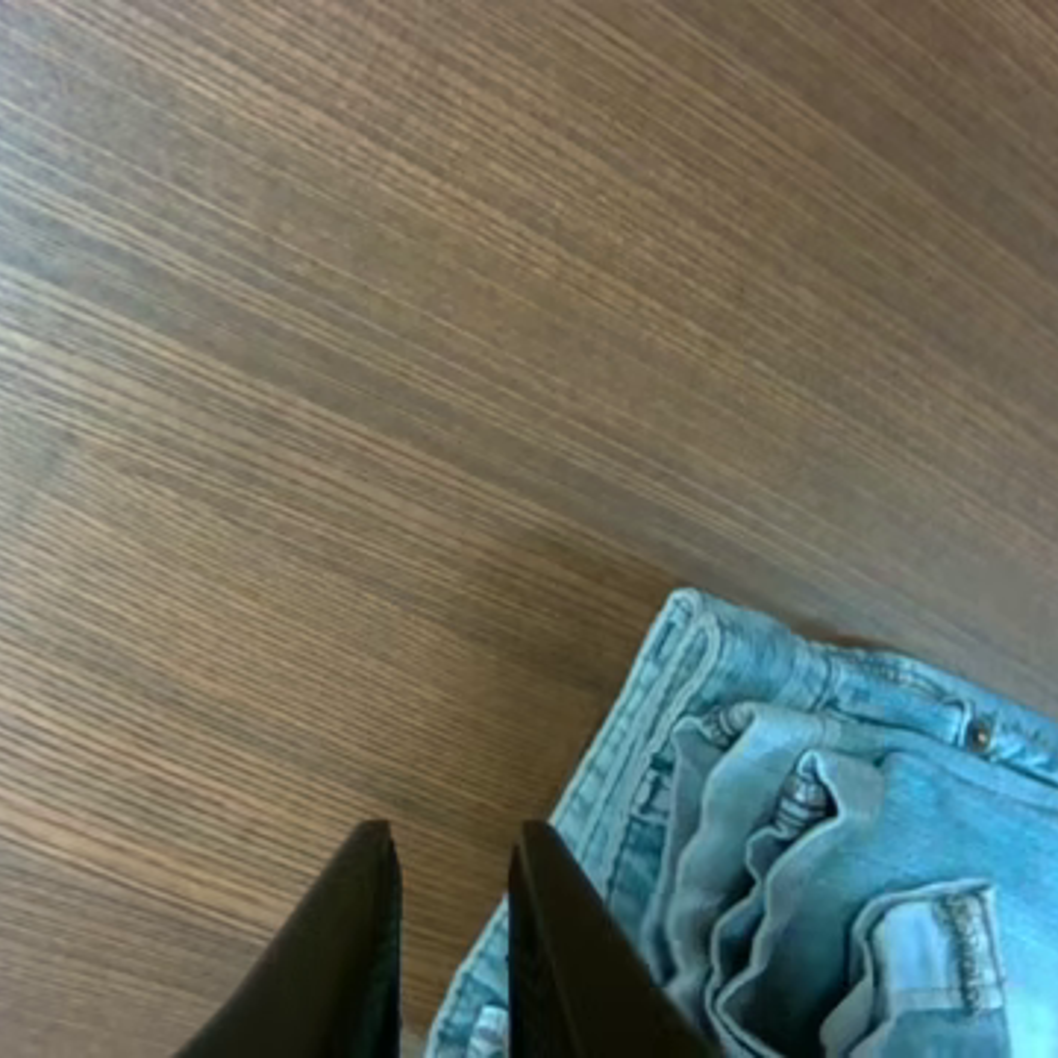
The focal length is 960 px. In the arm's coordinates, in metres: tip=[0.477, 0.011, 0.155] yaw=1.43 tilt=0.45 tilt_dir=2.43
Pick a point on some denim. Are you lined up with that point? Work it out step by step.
Denim: at (894, 877)
Where the gripper would land: (302, 606)
Gap right in the picture ≈ 0.158 m
Gap up in the picture ≈ -0.074 m
Picture right, in the arm's axes = (cos(yaw), sin(yaw)) = (cos(1.43), sin(1.43)) = (0.140, 0.990)
Picture up, in the arm's axes = (-sin(yaw), cos(yaw)) = (-0.990, 0.140)
Move = gap right * picture right + gap up * picture up = 0.158 * (0.140, 0.990) + (-0.074) * (-0.990, 0.140) = (0.095, 0.146) m
Target = tip + move = (0.477, 0.011) + (0.095, 0.146) = (0.572, 0.157) m
Distance to move = sqrt(0.095^2 + 0.146^2) = 0.174 m
Lined up (within 0.02 m)? 0.174 >= 0.02, so no
